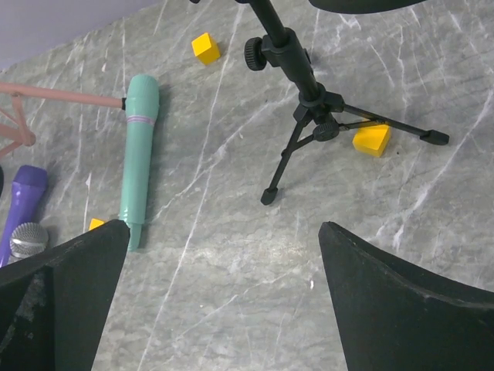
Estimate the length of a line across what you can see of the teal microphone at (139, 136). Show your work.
True size ≈ 23.4 cm
Opposite edges: (134, 250), (143, 74)
Apparent size = sqrt((143 - 134)^2 + (250 - 74)^2) = 176 px
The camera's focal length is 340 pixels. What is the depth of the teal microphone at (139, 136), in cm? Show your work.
Depth = focal length * true size / apparent size = 340 * 23.4 / 176 = 45.2 cm
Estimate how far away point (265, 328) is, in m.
0.34
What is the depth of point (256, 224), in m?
0.37
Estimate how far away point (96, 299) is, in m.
0.12
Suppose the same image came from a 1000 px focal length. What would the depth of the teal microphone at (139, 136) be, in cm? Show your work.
Depth = focal length * true size / apparent size = 1000 * 23.4 / 176 = 133.0 cm
